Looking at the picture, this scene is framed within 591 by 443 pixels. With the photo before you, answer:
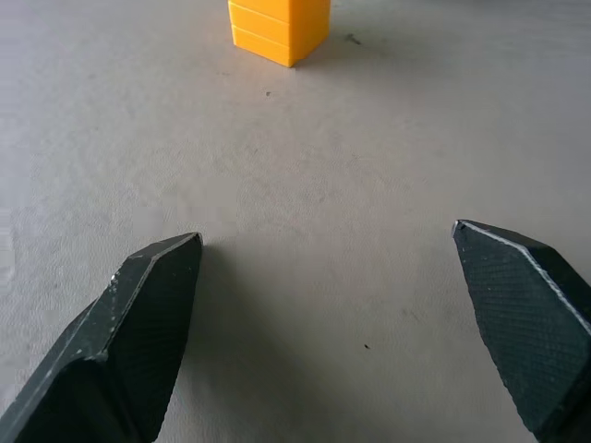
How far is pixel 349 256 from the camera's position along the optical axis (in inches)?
4.07

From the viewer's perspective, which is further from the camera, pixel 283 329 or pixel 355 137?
pixel 355 137

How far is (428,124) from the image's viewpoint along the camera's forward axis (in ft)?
0.430

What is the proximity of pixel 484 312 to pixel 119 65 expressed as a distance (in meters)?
0.160

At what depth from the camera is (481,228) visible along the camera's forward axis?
0.087 m

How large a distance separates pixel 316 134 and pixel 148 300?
8.4 centimetres

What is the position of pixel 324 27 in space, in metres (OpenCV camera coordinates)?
(0.012, -0.084, 0.155)

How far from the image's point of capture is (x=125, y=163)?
12.1 cm

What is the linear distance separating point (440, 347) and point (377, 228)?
36 millimetres

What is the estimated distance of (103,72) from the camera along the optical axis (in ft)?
0.486

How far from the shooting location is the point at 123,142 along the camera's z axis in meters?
0.126

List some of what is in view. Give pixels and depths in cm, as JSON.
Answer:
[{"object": "yellow cube", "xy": [278, 27], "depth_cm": 13.8}]

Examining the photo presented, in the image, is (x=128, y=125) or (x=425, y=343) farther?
(x=128, y=125)

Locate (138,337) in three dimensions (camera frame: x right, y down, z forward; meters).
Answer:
(-0.028, 0.020, 0.065)

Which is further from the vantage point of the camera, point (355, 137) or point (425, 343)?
point (355, 137)

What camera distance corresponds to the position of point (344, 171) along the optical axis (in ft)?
0.393

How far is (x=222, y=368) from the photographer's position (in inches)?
3.32

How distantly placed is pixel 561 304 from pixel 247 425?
0.065m
